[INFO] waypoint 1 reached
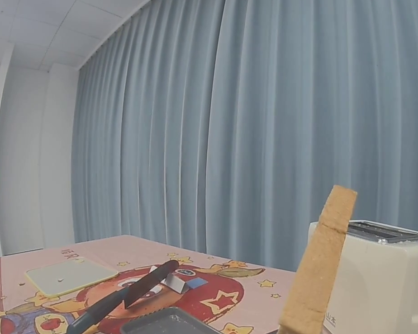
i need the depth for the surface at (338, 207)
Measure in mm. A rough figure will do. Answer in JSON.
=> {"value_mm": 87}
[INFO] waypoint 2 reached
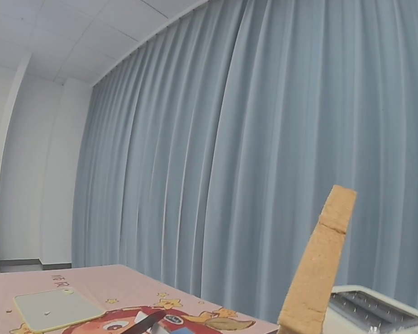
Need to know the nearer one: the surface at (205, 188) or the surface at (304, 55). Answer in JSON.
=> {"value": "surface at (304, 55)"}
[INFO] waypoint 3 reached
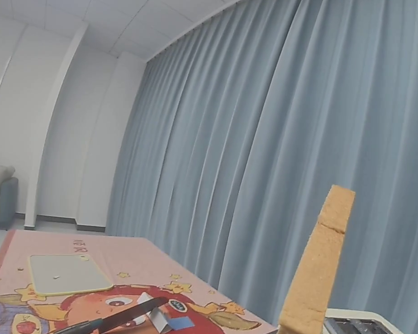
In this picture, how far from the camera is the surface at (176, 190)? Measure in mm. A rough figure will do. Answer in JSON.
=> {"value_mm": 2023}
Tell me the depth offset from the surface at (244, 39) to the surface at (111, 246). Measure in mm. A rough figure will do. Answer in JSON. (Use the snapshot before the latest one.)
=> {"value_mm": 800}
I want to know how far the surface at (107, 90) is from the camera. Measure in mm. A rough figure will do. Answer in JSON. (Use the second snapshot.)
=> {"value_mm": 3389}
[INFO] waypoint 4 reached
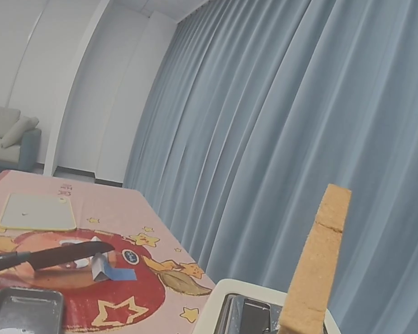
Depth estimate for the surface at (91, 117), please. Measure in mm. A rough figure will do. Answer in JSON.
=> {"value_mm": 3877}
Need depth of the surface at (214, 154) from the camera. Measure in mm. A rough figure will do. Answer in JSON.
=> {"value_mm": 1610}
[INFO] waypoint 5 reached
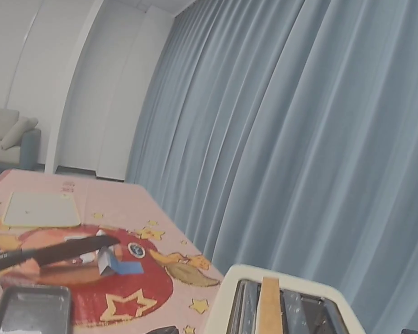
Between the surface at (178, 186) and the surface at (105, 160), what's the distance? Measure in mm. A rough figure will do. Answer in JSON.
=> {"value_mm": 2422}
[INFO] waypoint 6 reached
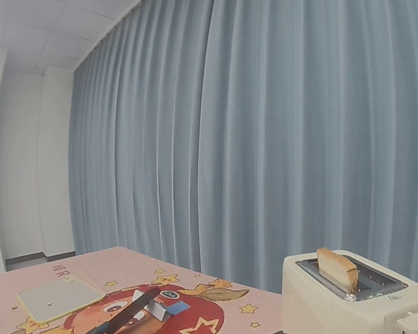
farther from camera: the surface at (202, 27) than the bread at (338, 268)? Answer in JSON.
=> {"value": true}
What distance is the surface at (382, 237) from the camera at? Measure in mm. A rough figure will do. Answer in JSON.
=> {"value_mm": 693}
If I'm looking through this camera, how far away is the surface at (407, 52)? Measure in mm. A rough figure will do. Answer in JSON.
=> {"value_mm": 677}
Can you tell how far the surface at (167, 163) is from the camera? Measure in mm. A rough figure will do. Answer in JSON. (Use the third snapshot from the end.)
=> {"value_mm": 2353}
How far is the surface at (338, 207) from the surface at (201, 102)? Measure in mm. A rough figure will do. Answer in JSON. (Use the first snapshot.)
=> {"value_mm": 1500}
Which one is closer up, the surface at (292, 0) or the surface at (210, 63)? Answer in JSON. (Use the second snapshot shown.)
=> {"value": "surface at (292, 0)"}
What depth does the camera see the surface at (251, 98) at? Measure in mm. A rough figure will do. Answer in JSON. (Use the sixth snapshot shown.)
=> {"value_mm": 1248}
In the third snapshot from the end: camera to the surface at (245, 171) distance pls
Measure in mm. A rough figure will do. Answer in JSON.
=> {"value_mm": 1234}
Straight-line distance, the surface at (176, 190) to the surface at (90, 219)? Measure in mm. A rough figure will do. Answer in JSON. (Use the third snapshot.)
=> {"value_mm": 2493}
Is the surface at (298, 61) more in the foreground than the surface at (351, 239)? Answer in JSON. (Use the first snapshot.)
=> {"value": false}
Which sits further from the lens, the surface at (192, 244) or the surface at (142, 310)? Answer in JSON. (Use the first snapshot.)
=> {"value": "surface at (192, 244)"}
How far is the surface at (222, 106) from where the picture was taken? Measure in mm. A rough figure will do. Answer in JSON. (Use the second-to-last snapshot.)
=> {"value_mm": 1658}
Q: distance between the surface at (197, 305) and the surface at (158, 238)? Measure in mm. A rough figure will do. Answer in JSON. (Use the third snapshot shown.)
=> {"value_mm": 1685}
